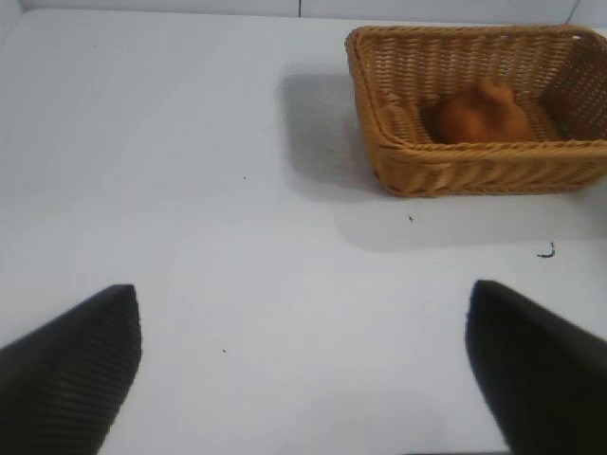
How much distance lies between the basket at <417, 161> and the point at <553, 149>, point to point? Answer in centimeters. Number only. 11.5
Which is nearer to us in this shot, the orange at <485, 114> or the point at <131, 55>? orange at <485, 114>
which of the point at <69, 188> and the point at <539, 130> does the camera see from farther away point at <539, 130>
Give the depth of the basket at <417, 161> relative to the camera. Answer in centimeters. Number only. 40.5
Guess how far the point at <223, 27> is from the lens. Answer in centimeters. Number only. 65.5
